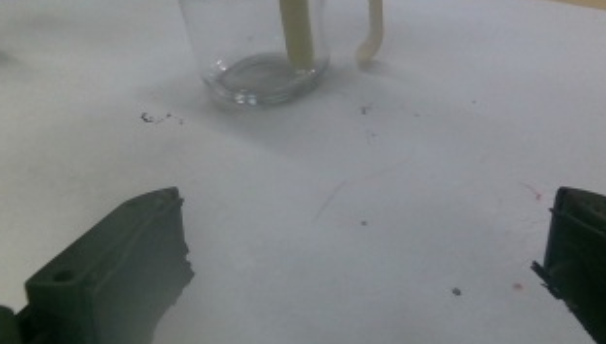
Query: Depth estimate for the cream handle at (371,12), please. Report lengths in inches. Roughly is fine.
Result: About 10 inches.
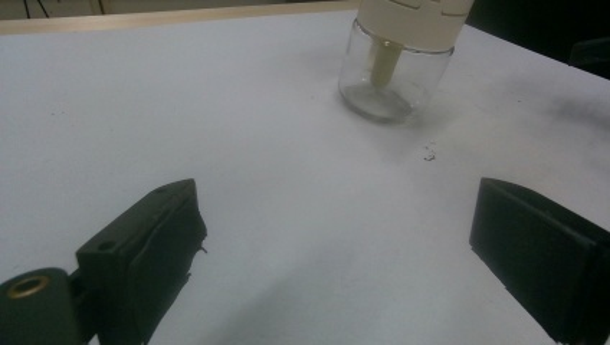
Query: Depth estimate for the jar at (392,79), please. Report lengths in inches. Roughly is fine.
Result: About 10 inches.
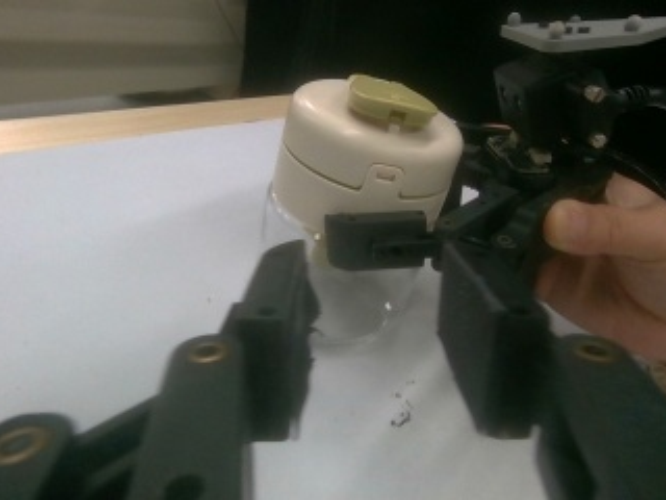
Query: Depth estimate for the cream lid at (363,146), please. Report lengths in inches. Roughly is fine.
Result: About 7 inches.
